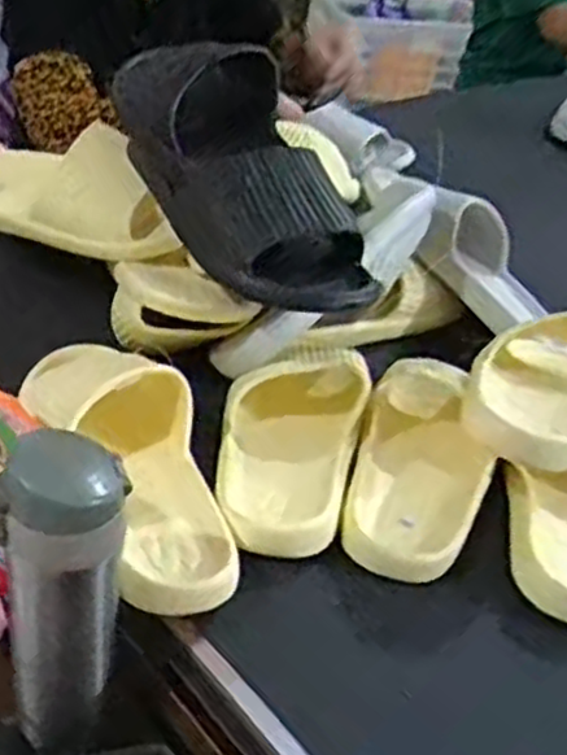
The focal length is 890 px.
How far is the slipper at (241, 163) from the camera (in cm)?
64.8
